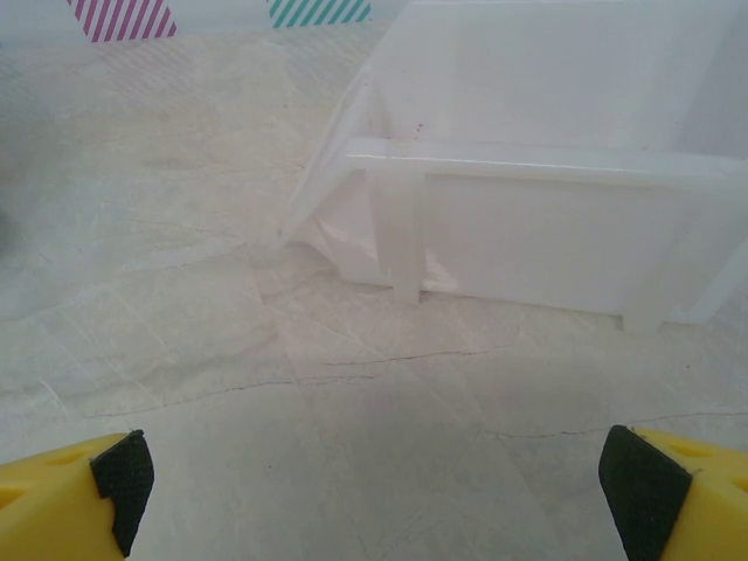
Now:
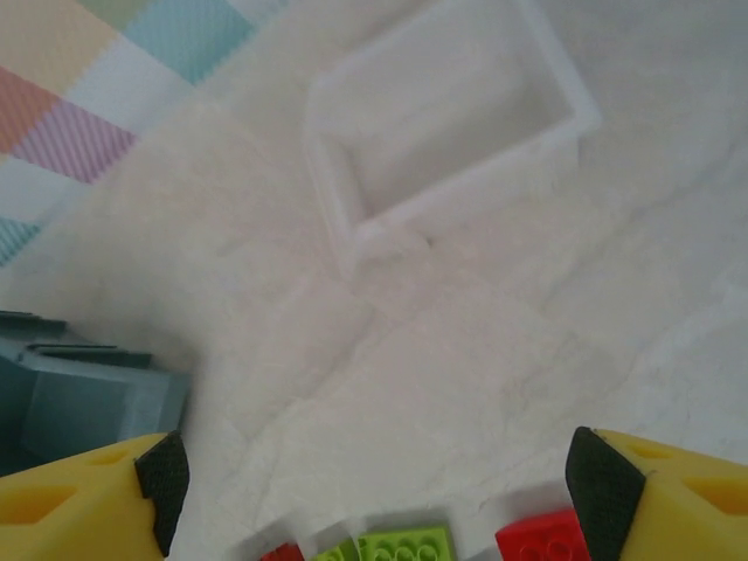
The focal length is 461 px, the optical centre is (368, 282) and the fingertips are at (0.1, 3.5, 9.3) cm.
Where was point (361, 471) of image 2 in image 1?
out of view
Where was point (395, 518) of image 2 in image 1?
out of view
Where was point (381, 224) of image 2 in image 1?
[390, 151]
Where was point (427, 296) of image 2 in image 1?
[367, 365]
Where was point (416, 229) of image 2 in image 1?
[422, 232]
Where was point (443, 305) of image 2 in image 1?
[382, 395]
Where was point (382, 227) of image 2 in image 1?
[389, 155]
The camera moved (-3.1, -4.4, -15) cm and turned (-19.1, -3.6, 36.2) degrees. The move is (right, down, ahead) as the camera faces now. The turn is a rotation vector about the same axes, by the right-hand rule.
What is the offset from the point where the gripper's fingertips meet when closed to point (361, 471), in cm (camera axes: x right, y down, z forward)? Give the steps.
In image 1: out of view, so can't triangulate
Estimated depth ≈ 33.1 cm
Right of the camera = (x − centre x) × depth ÷ focal length = (361 − 368) × 33.1 ÷ 461 = -0.5 cm
Down from the camera = (y − centre y) × depth ÷ focal length = (471 − 282) × 33.1 ÷ 461 = 13.6 cm
Offset = (right, down, depth) − fingertips = (-0.5, 13.6, 33.1) − (0.1, 3.5, 9.3) = (-0.6, 10.1, 23.8) cm
Would closing now pinch that exact spot? no
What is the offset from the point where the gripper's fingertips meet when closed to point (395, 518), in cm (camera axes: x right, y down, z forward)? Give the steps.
In image 1: out of view, so can't triangulate
Estimated depth ≈ 31.6 cm
Right of the camera = (x − centre x) × depth ÷ focal length = (395 − 368) × 31.6 ÷ 461 = 1.9 cm
Down from the camera = (y − centre y) × depth ÷ focal length = (518 − 282) × 31.6 ÷ 461 = 16.2 cm
Offset = (right, down, depth) − fingertips = (1.9, 16.2, 31.6) − (0.1, 3.5, 9.3) = (1.8, 12.7, 22.3) cm
Would closing now pinch that exact spot? no
